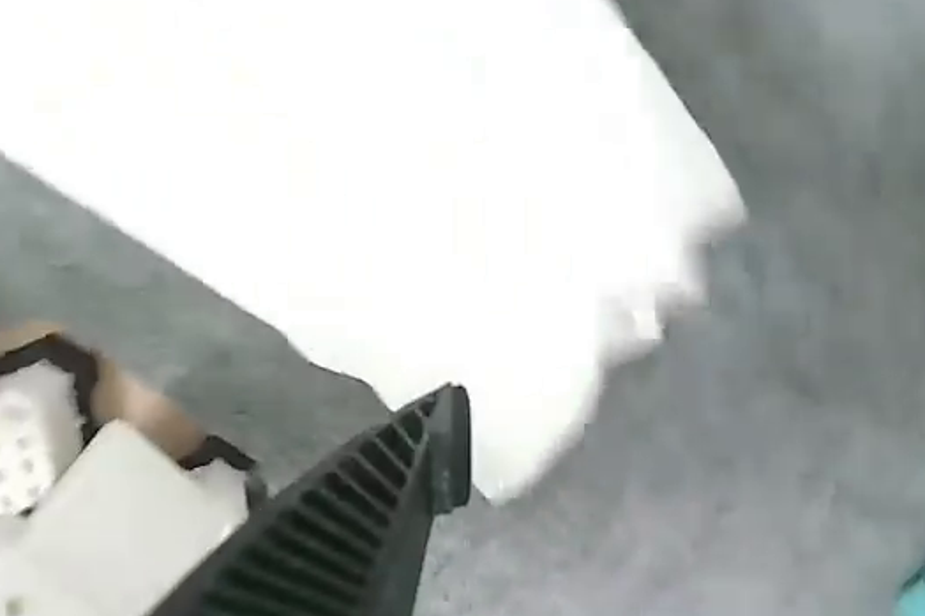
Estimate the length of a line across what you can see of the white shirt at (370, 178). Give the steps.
Physical size ≈ 17.1 cm
Edge pixels: (41, 178), (729, 178)
Size in pixels = 729 - 41 = 688 px
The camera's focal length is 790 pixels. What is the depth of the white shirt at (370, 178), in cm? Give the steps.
Distance from the camera = focal length * physical size / size in pixels = 790 * 17.1 / 688 = 19.6 cm
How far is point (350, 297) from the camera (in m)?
0.210
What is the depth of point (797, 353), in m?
0.210
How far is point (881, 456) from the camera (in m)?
0.223
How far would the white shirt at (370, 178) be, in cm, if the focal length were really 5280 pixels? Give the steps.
Distance from the camera = focal length * physical size / size in pixels = 5280 * 17.1 / 688 = 131.2 cm
